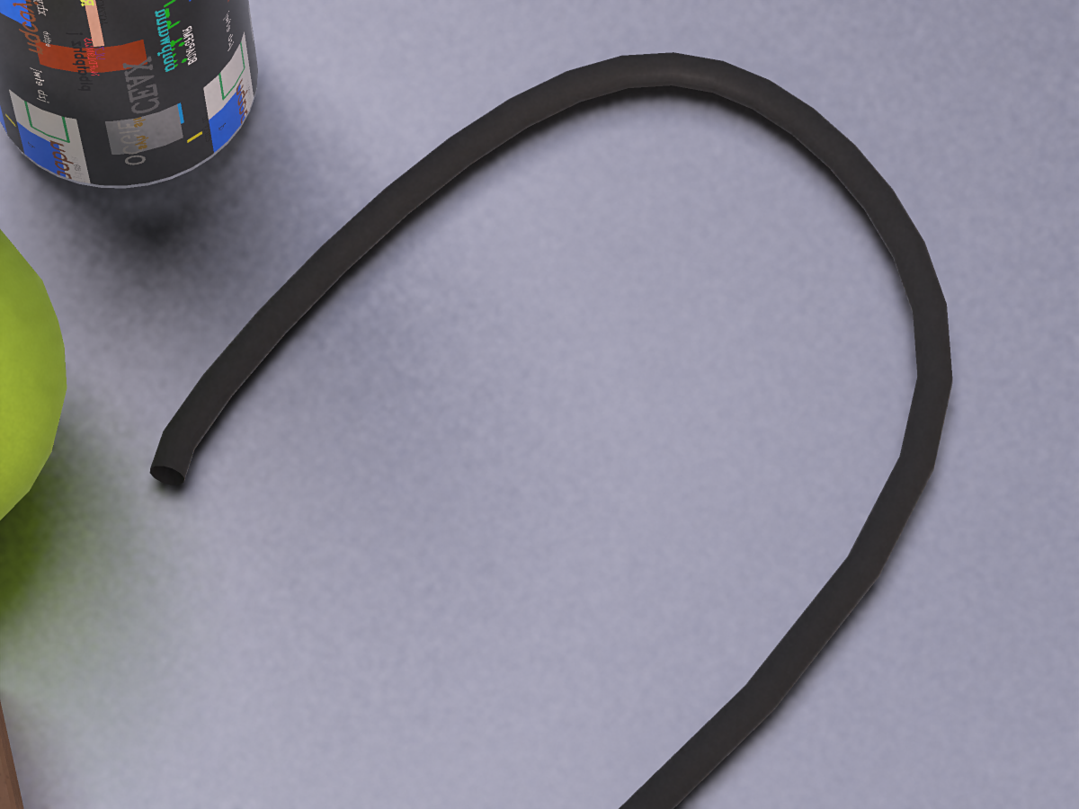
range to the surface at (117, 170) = 67.2 cm.
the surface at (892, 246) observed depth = 66.7 cm.
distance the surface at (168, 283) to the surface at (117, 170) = 2.4 cm.
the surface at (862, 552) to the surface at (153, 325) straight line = 14.5 cm.
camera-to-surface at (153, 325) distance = 66.5 cm.
